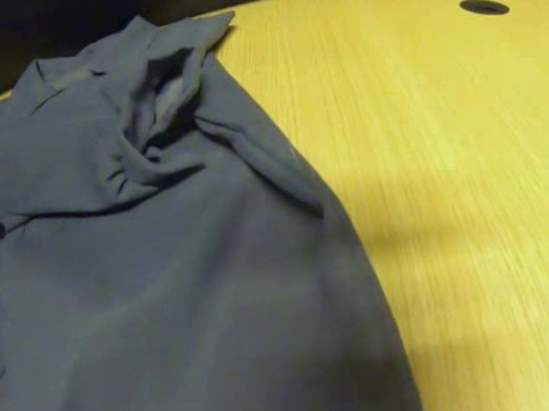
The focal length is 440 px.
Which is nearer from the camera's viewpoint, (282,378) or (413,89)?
(282,378)

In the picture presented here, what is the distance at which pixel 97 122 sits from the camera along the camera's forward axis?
317 millimetres

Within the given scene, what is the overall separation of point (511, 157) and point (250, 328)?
17.9 cm

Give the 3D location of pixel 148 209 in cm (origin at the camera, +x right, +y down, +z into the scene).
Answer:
(-7.7, 0.1, 25.3)

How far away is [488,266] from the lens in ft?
0.571

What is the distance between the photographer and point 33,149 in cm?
31.3

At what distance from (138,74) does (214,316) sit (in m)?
0.221

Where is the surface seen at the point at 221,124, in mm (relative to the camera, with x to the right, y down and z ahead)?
(-35, -61, 274)

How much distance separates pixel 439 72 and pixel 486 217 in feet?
0.537

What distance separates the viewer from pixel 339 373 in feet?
0.499

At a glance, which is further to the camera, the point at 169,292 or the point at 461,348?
the point at 169,292

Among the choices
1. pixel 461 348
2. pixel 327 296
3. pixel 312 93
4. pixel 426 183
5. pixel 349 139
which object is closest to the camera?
pixel 461 348

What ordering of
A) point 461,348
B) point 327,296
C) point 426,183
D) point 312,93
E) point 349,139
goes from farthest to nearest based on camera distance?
point 312,93
point 349,139
point 426,183
point 327,296
point 461,348

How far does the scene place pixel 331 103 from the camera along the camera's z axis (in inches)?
11.64

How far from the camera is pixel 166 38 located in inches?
17.68

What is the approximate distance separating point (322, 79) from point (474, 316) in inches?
9.37

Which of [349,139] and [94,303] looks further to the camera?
[349,139]

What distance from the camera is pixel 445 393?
14.0 centimetres

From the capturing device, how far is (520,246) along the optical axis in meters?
0.176

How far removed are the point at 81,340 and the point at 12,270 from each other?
0.077m

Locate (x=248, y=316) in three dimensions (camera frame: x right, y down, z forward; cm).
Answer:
(-1.2, 5.5, 18.0)

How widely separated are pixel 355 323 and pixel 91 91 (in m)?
0.381

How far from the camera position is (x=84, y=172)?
10.70 inches
